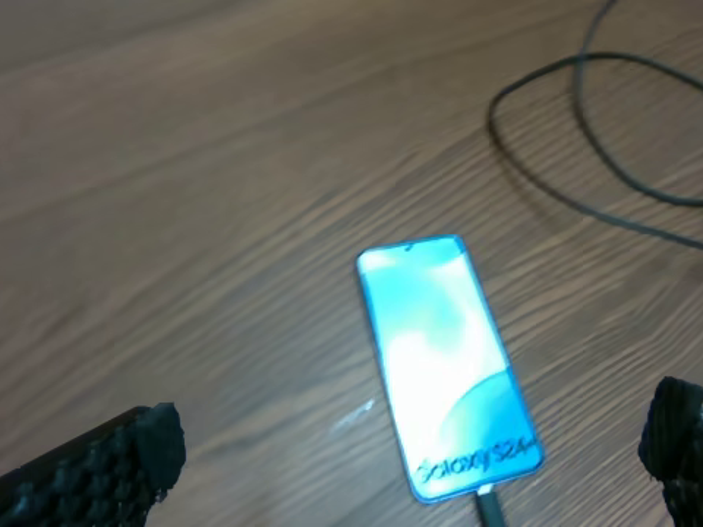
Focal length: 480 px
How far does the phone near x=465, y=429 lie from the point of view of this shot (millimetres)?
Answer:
~267 mm
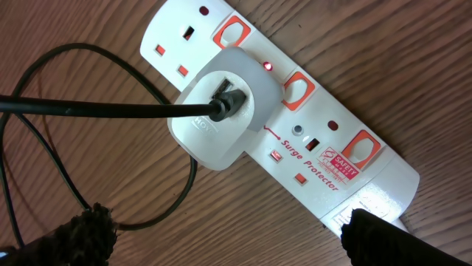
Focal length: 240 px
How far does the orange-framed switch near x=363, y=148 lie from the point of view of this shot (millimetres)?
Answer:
~148 mm
